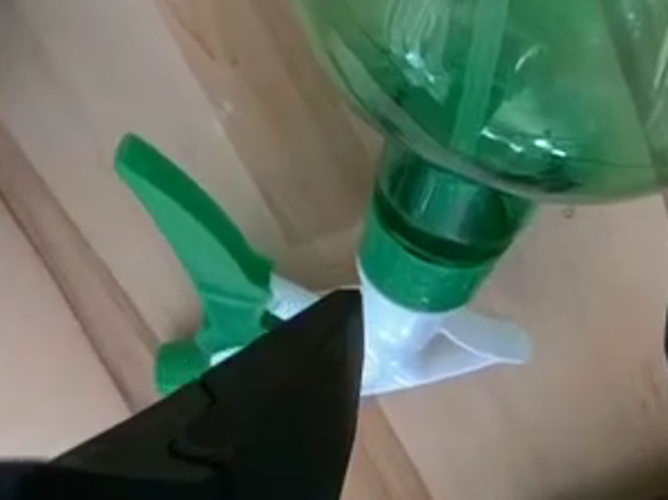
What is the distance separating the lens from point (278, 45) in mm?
167

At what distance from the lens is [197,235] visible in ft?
0.52

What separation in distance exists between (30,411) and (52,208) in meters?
0.06

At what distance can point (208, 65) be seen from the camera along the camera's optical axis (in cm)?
17.0

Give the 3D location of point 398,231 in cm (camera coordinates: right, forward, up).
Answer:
(1.3, 14.7, 0.4)

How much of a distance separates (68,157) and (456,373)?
10.7 centimetres

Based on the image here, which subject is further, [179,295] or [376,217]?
[179,295]

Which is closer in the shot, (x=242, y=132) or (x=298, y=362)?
(x=298, y=362)

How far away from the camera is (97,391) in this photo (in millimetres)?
208

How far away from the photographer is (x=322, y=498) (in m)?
0.09

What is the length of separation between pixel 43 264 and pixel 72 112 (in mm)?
40

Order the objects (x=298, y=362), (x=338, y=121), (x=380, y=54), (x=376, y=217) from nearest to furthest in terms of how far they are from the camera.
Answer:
(x=298, y=362) < (x=380, y=54) < (x=376, y=217) < (x=338, y=121)

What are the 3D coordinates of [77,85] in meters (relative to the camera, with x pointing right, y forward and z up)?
(-0.057, 0.173, 0.038)

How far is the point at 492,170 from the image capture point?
0.362 ft

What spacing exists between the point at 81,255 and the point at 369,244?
0.08 m

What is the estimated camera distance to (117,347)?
20.2 cm

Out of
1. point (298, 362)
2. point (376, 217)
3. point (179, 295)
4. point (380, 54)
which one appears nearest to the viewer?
point (298, 362)

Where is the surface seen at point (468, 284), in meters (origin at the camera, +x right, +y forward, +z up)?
(0.029, 0.153, -0.007)

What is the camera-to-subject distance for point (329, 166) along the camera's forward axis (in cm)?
17.8

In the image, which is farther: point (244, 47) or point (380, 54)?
point (244, 47)

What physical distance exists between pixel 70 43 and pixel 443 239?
0.10 meters

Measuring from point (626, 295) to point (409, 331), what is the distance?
2.61 inches

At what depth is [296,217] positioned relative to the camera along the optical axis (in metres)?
0.18
